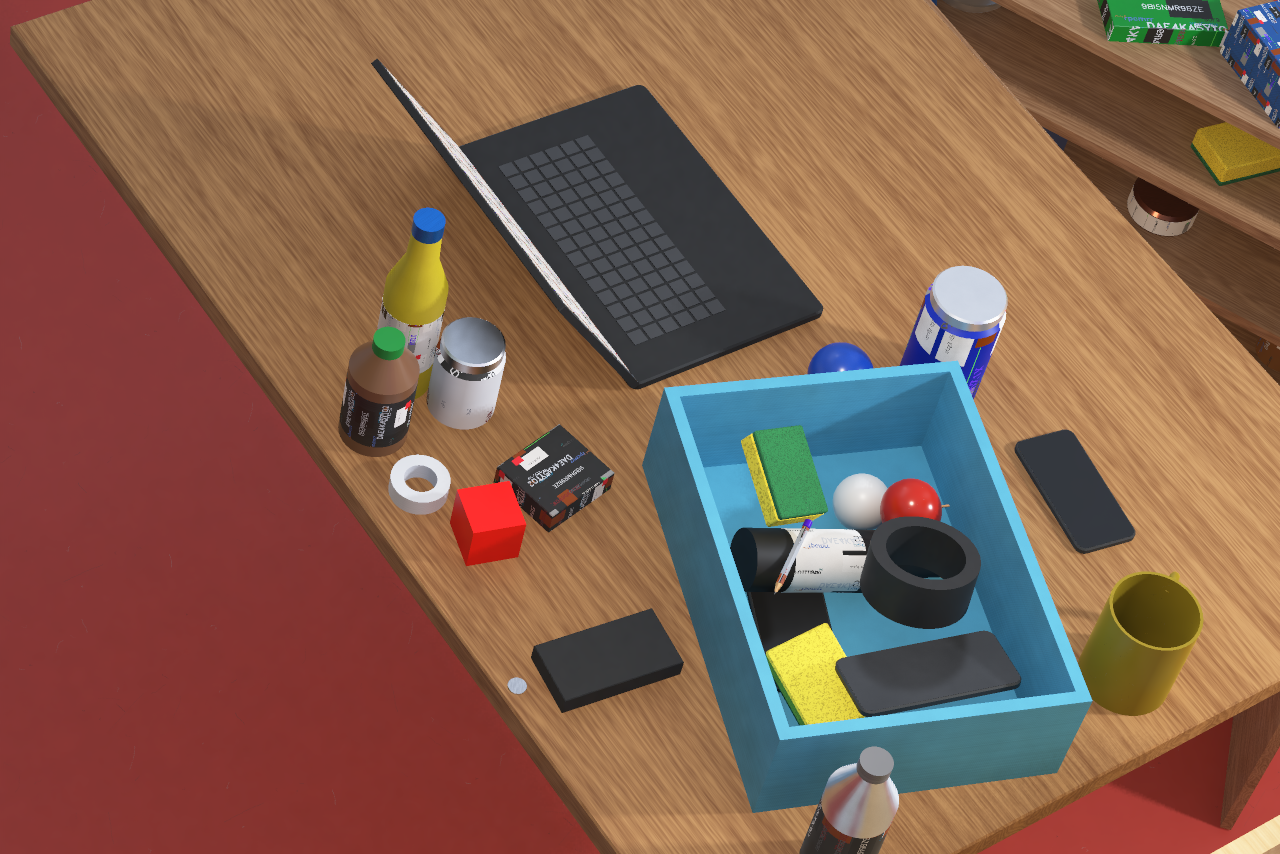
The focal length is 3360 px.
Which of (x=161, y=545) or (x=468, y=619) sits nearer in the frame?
(x=468, y=619)

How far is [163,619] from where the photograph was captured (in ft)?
13.19

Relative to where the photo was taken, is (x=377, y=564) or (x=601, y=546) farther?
(x=377, y=564)

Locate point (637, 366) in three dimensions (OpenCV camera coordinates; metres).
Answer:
(-0.002, -0.060, 3.327)

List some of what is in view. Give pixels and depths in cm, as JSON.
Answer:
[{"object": "bottle", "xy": [379, 395], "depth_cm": 314.2}]

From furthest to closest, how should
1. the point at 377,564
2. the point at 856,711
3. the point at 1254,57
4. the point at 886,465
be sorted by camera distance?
the point at 377,564
the point at 1254,57
the point at 886,465
the point at 856,711

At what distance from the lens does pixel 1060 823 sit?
406.3 centimetres

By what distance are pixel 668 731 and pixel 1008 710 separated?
1.024 ft

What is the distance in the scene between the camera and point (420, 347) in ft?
10.51

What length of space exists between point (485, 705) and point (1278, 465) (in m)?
1.07

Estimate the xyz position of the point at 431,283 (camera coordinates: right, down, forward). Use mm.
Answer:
(-195, -134, 3146)

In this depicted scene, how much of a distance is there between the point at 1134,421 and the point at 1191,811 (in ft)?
2.82

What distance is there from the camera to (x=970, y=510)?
3232 millimetres

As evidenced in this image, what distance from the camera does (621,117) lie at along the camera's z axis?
11.611 ft

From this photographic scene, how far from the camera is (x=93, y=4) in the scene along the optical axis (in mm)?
3523

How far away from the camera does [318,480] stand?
4.19 meters

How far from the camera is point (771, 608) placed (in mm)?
3170

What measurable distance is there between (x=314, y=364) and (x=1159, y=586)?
2.758 feet
